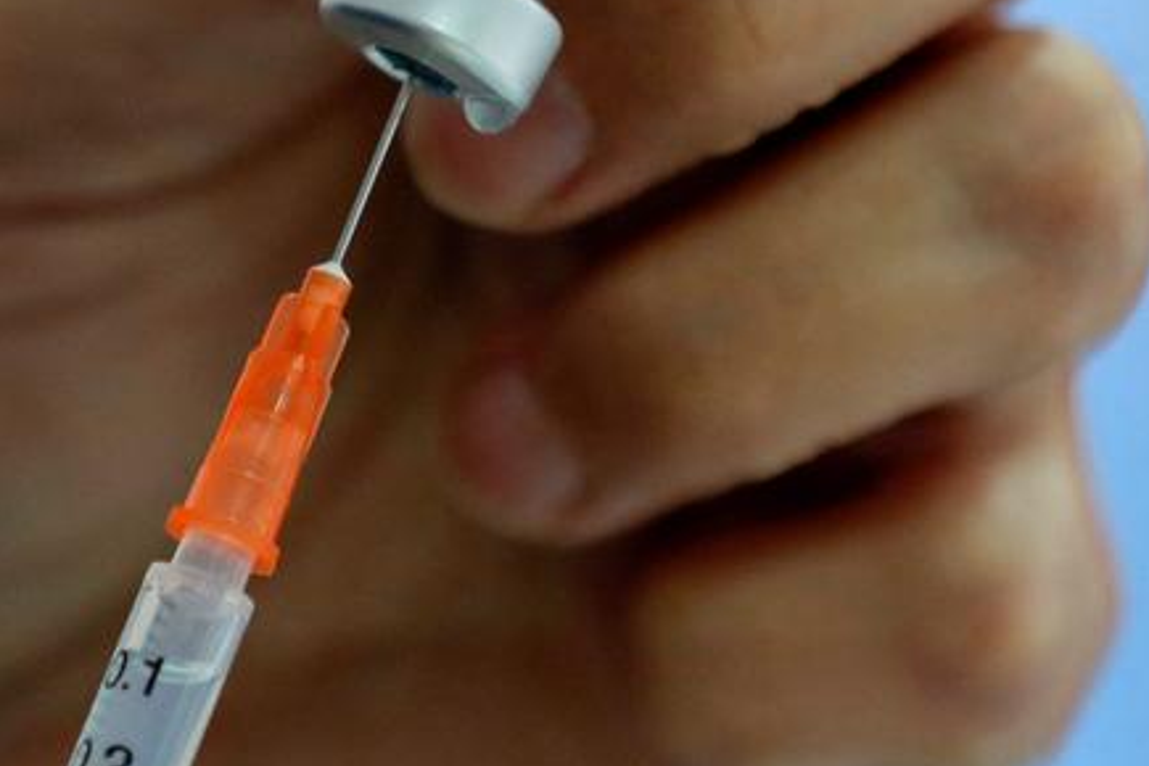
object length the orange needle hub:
1.7 centimeters
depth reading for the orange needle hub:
19.0 centimeters
